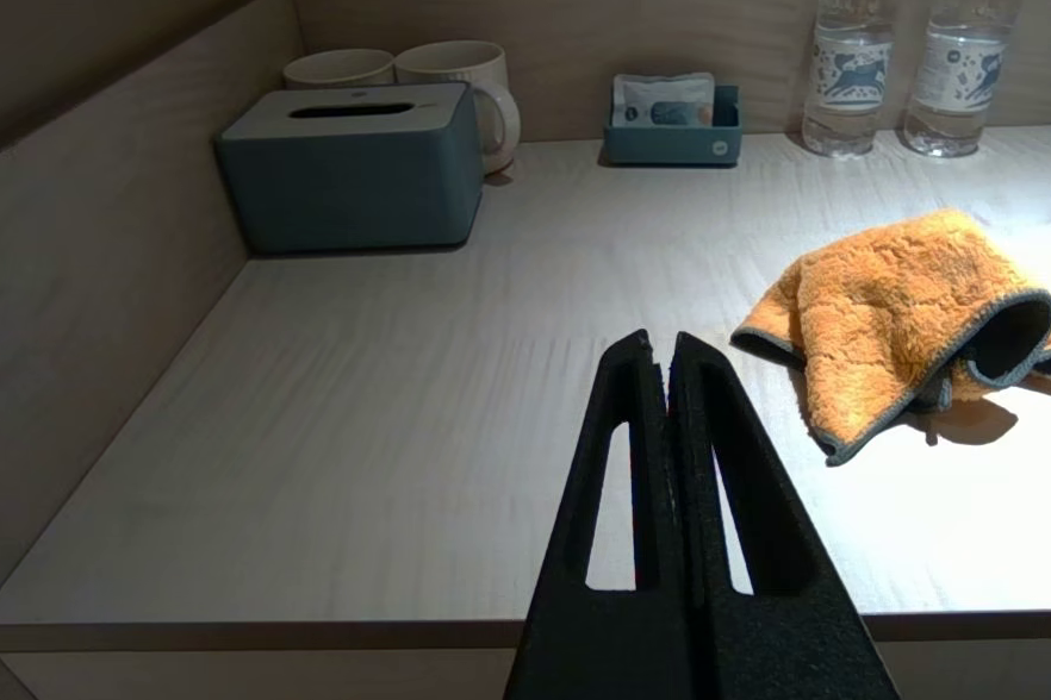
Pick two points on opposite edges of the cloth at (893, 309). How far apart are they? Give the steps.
Physical span ≈ 10.1 cm
Endpoints: (862, 231), (932, 409)
Apparent span = √((932 - 862)² + (409 - 231)²) = 191 px
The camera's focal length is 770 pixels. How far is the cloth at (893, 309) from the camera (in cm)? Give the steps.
Distance from the camera = focal length × physical span / apparent span = 770 × 10.1 / 191 = 40.7 cm
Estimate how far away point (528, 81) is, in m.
0.695
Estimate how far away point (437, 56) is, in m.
0.649
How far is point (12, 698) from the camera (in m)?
0.350
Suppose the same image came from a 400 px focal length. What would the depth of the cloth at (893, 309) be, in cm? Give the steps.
Distance from the camera = focal length × physical span / apparent span = 400 × 10.1 / 191 = 21.2 cm
